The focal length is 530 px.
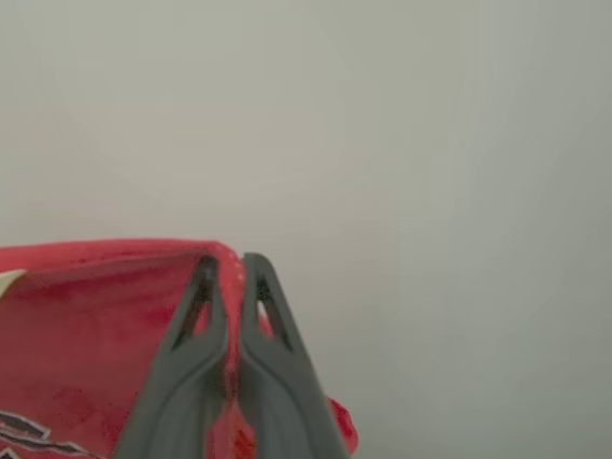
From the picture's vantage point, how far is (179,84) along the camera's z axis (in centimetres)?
38.9

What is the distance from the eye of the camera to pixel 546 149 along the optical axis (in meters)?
0.40

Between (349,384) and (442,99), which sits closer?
(442,99)

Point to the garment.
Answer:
(39,321)

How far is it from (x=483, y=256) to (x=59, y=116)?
35.7cm

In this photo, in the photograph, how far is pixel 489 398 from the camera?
0.51m

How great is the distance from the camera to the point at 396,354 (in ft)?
1.61

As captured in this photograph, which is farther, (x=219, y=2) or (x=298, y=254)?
(x=298, y=254)

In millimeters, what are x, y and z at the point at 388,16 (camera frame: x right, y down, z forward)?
(56, -146, 363)

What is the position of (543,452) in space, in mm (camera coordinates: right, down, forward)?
(215, 203, 529)

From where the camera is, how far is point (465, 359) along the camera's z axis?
0.49 m

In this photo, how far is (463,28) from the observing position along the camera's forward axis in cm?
36.4

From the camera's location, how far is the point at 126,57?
1.253 ft

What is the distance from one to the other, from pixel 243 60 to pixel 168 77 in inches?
2.36

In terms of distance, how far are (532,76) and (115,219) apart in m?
0.34

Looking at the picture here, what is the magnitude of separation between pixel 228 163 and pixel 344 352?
202 mm

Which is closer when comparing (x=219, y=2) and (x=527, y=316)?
(x=219, y=2)

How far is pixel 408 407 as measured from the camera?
0.52 metres
